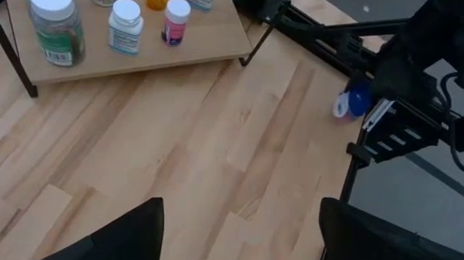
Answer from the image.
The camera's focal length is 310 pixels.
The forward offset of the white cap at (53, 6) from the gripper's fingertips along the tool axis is 325 millimeters.
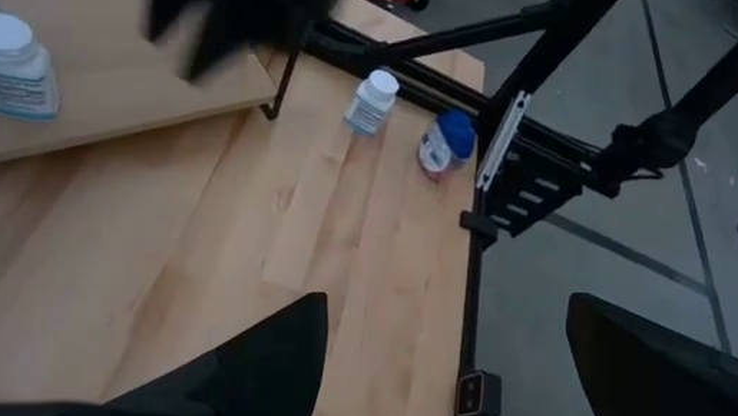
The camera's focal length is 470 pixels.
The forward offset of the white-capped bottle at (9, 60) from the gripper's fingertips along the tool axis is 291 millimeters.
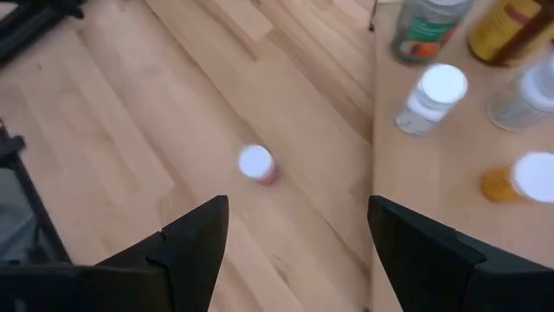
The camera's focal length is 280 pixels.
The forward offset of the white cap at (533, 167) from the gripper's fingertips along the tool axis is 131 millimeters.
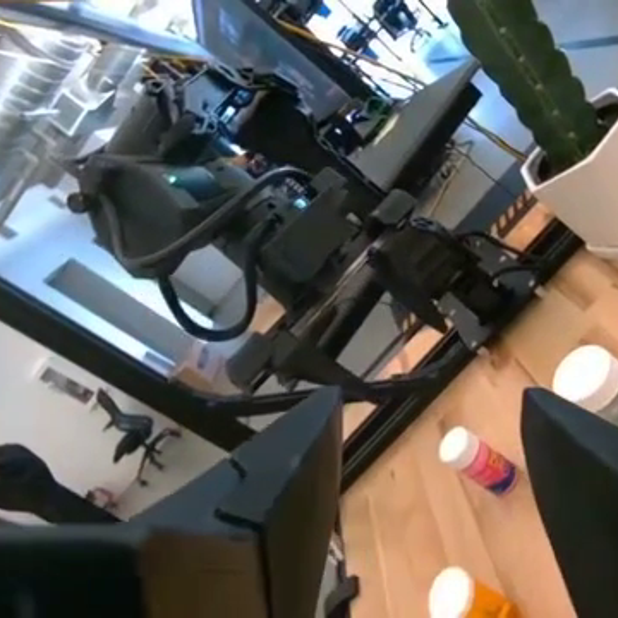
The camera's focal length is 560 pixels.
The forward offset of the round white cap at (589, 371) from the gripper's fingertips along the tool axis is 268 millimeters.
